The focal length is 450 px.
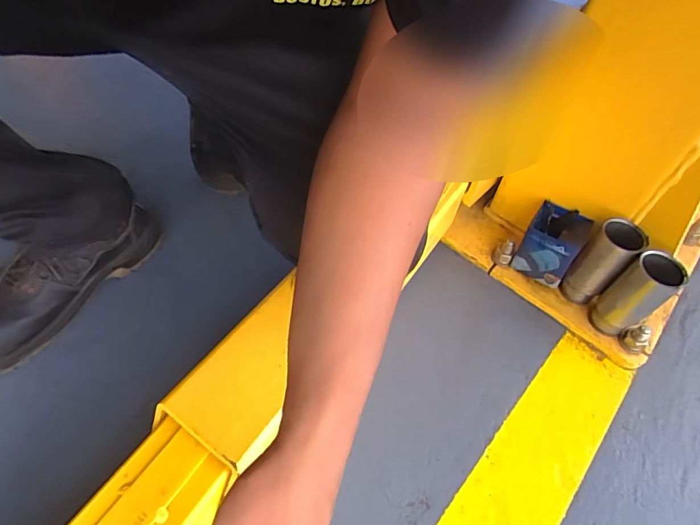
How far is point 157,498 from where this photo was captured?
368 millimetres

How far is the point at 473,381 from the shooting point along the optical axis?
585mm

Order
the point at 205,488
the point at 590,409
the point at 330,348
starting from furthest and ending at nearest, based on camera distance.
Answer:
the point at 590,409 > the point at 205,488 > the point at 330,348

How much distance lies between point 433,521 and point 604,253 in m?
0.394

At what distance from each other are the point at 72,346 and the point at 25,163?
26.0cm

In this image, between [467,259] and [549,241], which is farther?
[467,259]

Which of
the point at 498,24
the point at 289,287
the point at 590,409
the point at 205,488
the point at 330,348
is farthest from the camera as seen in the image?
the point at 590,409

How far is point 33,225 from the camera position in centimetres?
49.1

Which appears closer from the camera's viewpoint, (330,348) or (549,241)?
(330,348)

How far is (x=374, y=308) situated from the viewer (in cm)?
28.3

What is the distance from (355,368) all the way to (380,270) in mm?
64

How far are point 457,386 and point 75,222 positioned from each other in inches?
19.87

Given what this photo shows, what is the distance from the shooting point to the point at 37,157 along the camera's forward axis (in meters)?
0.478

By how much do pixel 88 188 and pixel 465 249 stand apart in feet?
1.716

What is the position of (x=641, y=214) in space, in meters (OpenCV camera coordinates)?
(0.382, -0.062, 0.585)

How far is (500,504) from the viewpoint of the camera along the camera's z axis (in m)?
0.491

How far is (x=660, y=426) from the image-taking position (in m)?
0.567

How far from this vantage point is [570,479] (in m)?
0.517

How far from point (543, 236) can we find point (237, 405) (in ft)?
1.486

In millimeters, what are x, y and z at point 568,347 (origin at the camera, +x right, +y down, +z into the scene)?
(305, 118, 624)

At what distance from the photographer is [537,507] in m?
0.493

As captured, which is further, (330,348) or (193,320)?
(193,320)

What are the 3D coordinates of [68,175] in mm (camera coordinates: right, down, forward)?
(-317, -98, 503)
